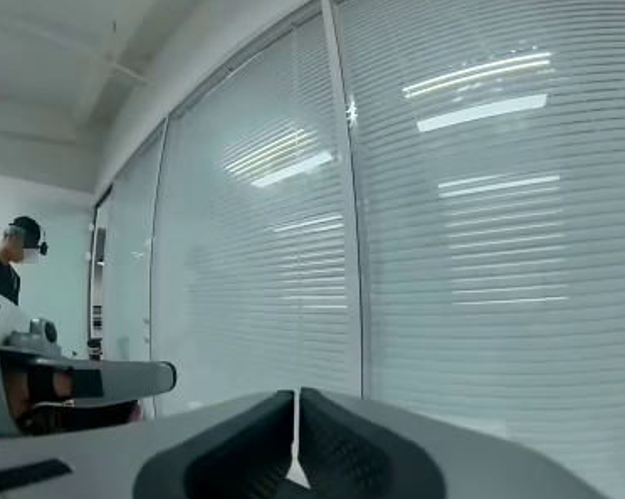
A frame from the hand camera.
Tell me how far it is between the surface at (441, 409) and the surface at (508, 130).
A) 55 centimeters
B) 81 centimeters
A
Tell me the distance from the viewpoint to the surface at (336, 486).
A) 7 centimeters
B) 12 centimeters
A
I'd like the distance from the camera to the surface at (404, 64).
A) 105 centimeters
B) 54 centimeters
B
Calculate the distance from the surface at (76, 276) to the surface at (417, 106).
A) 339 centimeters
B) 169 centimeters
A
